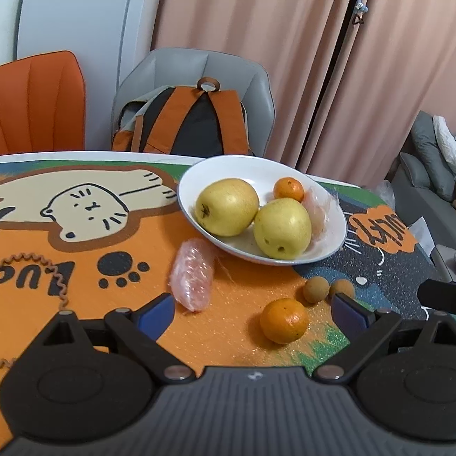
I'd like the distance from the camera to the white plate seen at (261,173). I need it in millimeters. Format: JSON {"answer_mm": 379}
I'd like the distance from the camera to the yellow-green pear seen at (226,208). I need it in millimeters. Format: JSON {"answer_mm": 245}
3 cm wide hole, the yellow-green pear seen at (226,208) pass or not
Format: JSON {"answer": false}
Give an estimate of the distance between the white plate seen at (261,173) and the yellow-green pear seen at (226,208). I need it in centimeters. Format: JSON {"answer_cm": 15.4}
